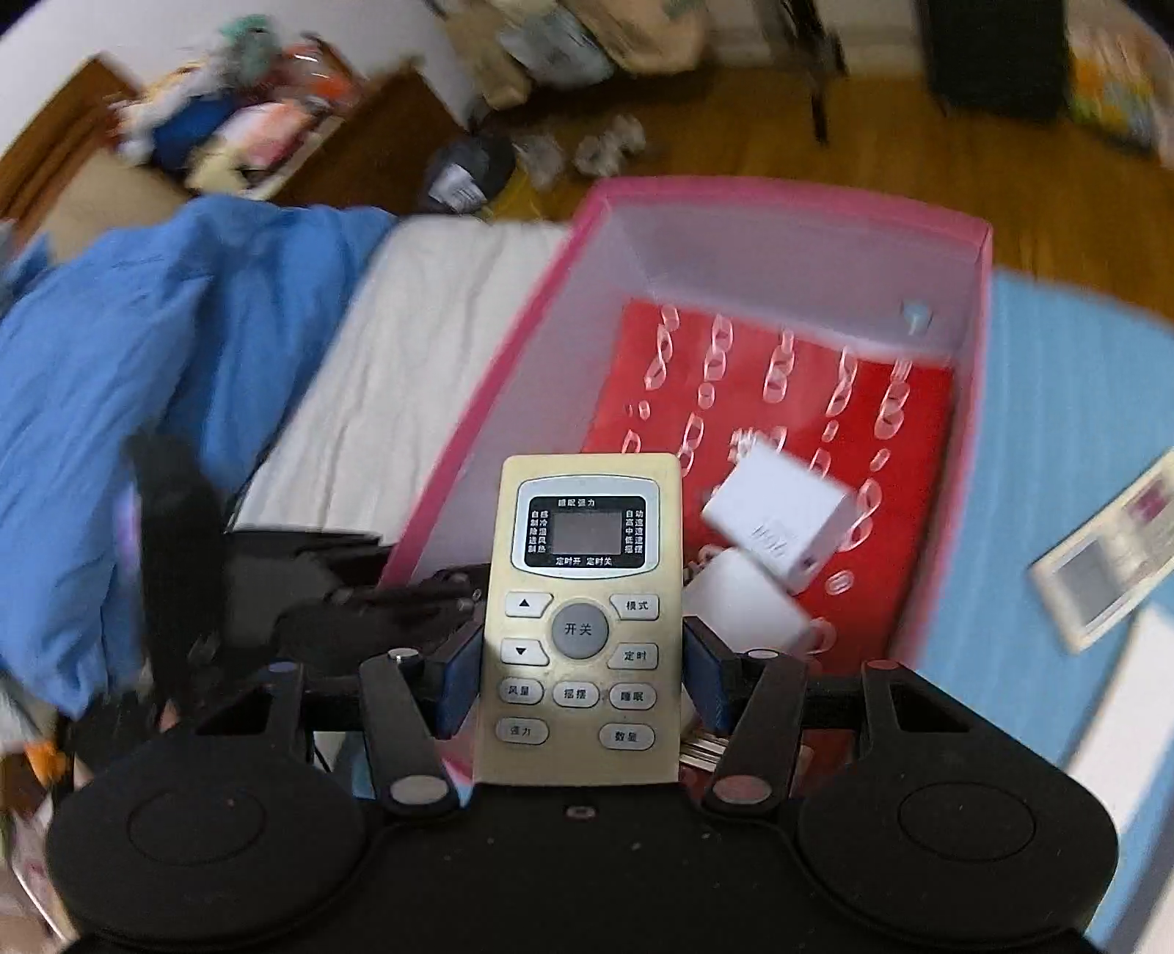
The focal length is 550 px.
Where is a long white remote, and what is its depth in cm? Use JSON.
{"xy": [580, 660], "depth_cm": 12.5}
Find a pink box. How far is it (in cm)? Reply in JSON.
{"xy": [841, 266], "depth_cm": 24.7}
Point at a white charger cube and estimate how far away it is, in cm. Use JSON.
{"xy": [789, 514], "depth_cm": 23.5}
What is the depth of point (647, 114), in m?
1.229
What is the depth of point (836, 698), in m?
0.083
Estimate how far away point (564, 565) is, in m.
0.133
